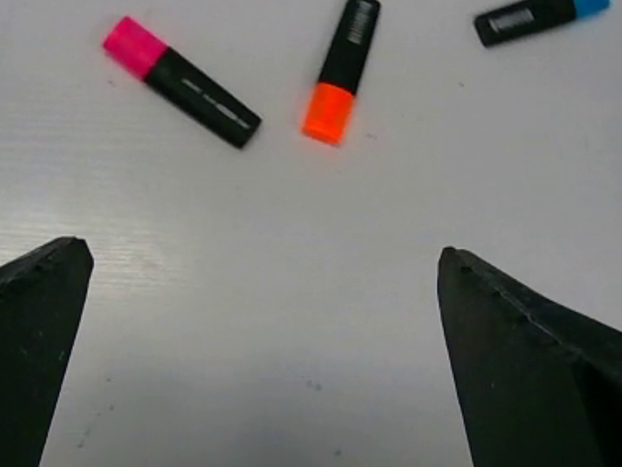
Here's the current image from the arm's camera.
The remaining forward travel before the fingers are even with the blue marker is 30.2 cm.
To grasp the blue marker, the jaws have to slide right.
